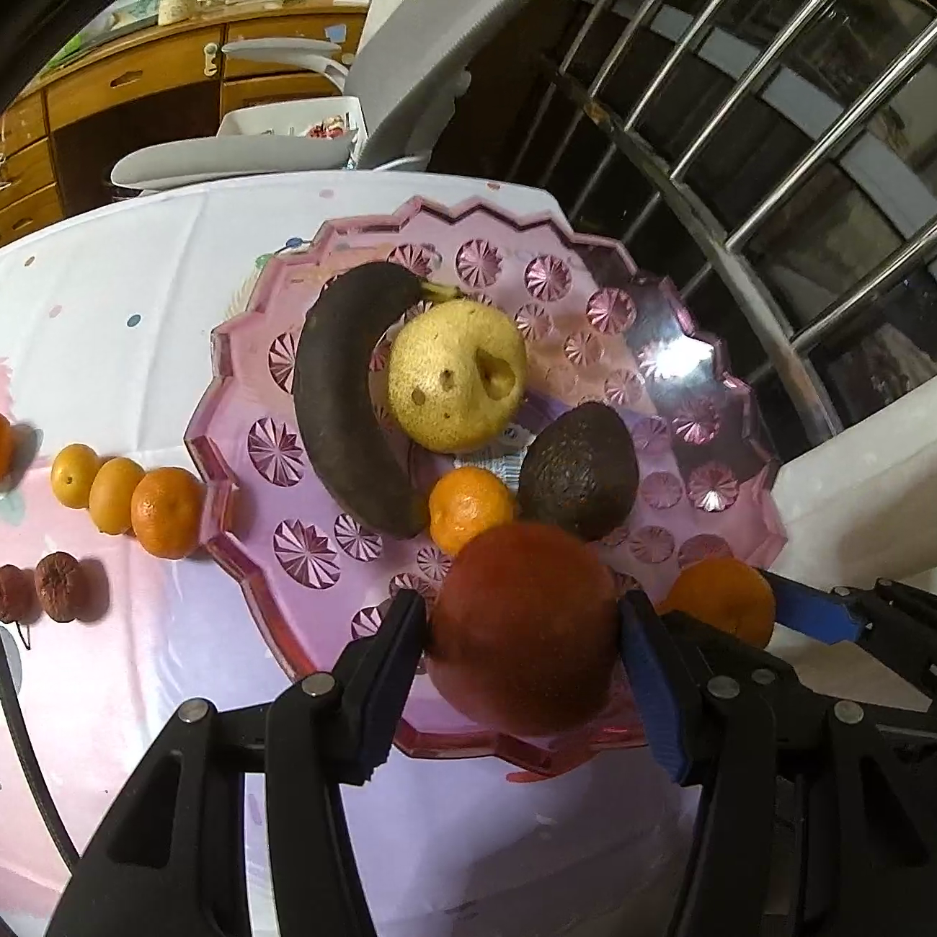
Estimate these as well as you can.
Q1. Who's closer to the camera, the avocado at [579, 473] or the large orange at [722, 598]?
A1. large orange

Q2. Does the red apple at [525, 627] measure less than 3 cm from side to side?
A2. No.

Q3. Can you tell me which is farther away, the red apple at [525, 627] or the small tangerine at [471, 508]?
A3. small tangerine

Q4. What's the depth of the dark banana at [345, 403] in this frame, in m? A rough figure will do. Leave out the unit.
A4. 0.16

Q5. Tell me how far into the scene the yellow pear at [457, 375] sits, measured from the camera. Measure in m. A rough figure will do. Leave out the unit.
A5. 0.17

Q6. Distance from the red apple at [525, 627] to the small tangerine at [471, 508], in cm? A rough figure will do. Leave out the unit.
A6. 9

